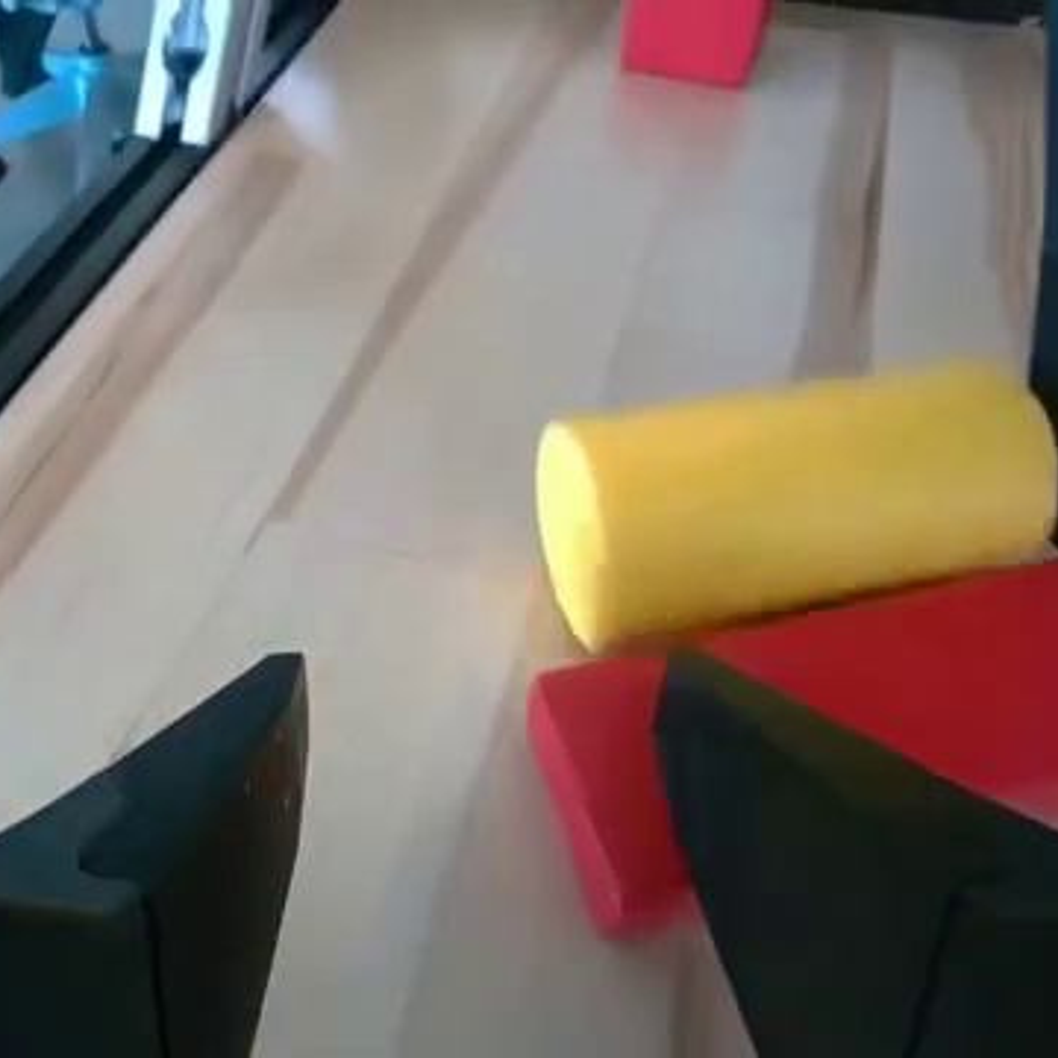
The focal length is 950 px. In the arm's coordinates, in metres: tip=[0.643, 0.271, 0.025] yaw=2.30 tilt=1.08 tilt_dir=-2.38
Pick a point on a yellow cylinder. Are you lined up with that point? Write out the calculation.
Yellow cylinder: pixel (797, 504)
Where the gripper would land if lowered vertically: (480, 768)
Gap right in the picture ≈ 0.039 m
Gap up in the picture ≈ 0.020 m
Picture right, in the arm's axes = (cos(yaw), sin(yaw)) = (cos(2.30), sin(2.30)) = (-0.666, 0.746)
Picture up, in the arm's axes = (-sin(yaw), cos(yaw)) = (-0.746, -0.666)
Move = gap right × picture right + gap up × picture up = 0.039 × (-0.666, 0.746) + 0.020 × (-0.746, -0.666) = (-0.041, 0.016) m
New position = tip + move = (0.643, 0.271) + (-0.041, 0.016) = (0.602, 0.287) m
Length of the move = √((-0.041)² + 0.016²) = 0.044 m
Lined up (within 0.02 m)? 0.044 ≥ 0.02, so no
